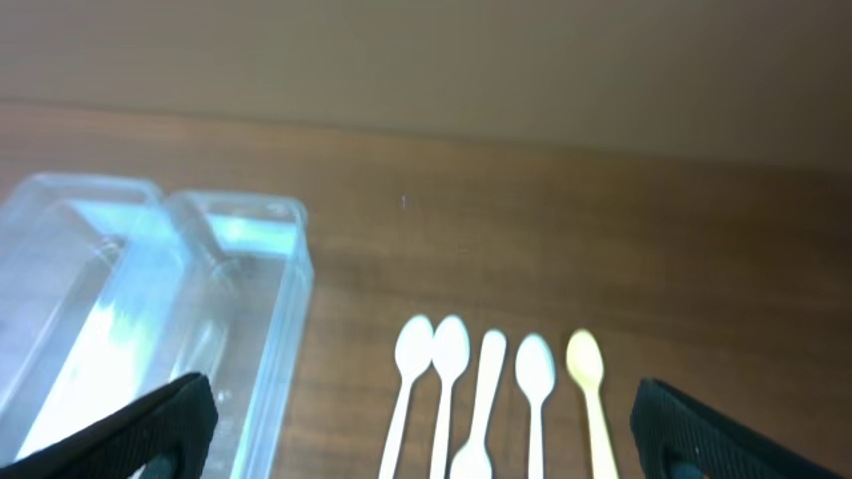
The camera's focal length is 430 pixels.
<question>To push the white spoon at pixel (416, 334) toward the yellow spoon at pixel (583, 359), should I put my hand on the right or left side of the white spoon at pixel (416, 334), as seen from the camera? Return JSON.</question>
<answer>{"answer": "left"}</answer>
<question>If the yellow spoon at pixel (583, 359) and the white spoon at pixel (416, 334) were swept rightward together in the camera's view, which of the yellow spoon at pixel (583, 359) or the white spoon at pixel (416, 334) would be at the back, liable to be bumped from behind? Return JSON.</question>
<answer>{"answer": "the white spoon"}</answer>
